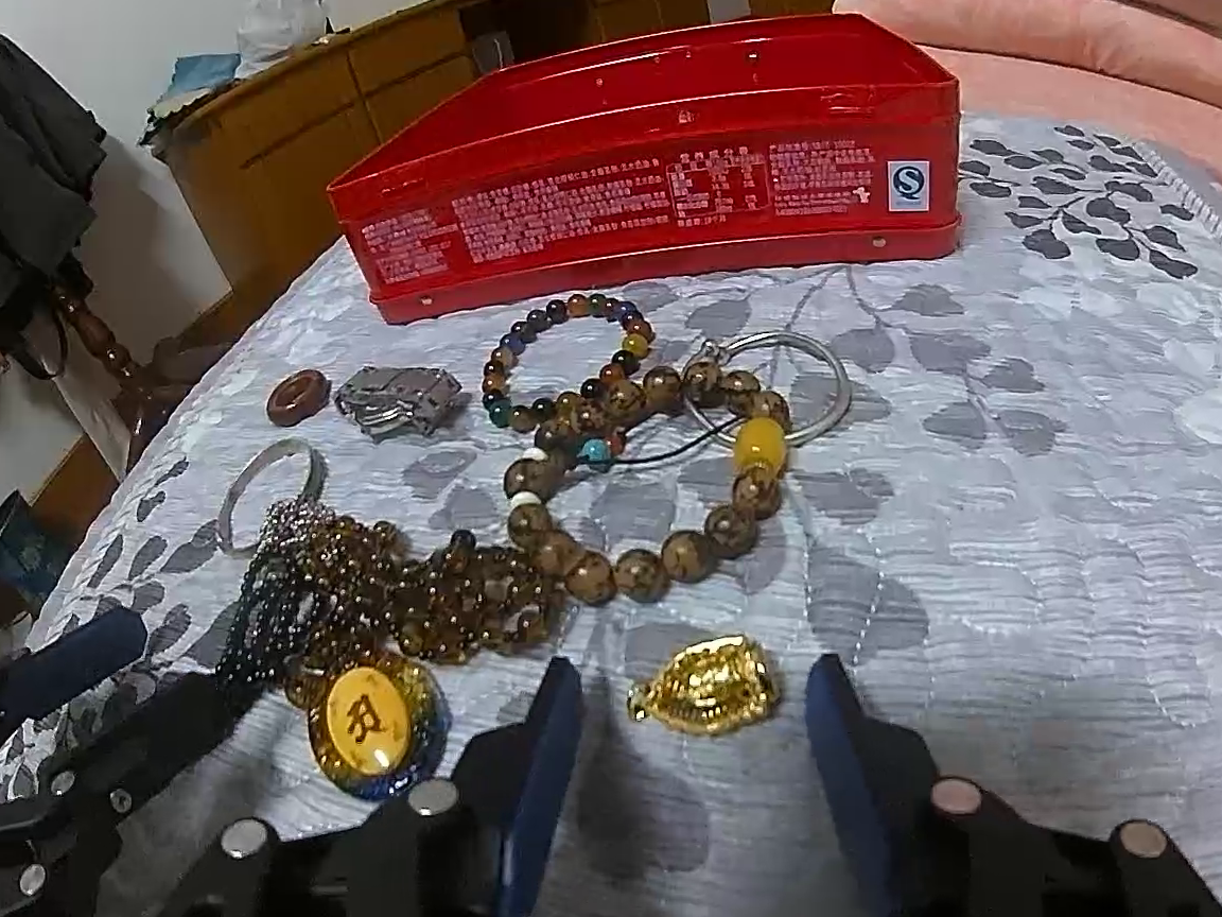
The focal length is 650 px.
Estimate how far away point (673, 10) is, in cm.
199.4
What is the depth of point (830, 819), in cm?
10.6
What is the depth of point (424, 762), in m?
0.12
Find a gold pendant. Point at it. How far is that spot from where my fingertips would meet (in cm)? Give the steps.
Where the fingertips would meet: pixel (701, 698), depth ≈ 12.9 cm
Gold pendant: pixel (706, 699), depth ≈ 12.0 cm
Forward = object depth - fingertip depth = 12.0 - 12.9 = -0.9 cm
Right of the fingertips ≈ 0.1 cm
Down from the fingertips ≈ -0.2 cm
Straight-line distance = √(forward² + right² + down²) = √((-0.9)² + 0.1² + (-0.2)²) = 0.9 cm
